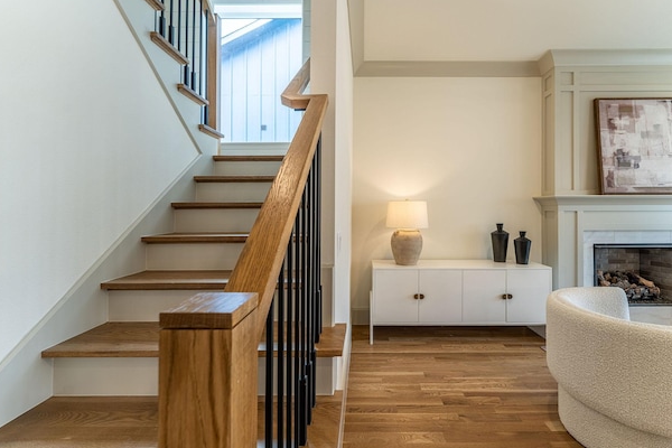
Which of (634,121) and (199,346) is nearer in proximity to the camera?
(199,346)

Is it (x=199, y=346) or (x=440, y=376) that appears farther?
(x=440, y=376)

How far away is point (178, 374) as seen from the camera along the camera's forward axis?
493mm

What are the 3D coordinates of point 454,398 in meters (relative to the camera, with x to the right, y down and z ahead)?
(0.71, 1.05, 2.32)

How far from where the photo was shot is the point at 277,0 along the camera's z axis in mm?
4322

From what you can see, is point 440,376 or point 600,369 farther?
point 440,376

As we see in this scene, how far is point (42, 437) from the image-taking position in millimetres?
1155

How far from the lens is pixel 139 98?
6.86ft

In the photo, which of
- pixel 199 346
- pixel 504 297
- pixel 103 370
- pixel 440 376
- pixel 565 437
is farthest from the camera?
pixel 504 297

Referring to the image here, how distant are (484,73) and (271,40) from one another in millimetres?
2315

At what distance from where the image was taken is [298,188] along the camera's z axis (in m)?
0.99

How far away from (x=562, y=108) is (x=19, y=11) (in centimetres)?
396

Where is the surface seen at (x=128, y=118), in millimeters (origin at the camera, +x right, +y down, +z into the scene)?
(-1038, -528, 1983)

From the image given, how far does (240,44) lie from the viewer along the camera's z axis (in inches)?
173

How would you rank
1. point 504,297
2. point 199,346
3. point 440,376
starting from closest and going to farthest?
point 199,346 → point 440,376 → point 504,297

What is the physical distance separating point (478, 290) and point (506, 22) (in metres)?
2.26

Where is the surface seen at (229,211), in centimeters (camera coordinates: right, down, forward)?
(-64, -8, 234)

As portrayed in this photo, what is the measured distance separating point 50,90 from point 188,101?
47.4 inches

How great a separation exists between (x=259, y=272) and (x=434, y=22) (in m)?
3.23

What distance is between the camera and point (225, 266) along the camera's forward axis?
204cm

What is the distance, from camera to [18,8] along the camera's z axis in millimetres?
1355

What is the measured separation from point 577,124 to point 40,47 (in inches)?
157

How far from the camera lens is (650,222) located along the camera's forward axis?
352 centimetres
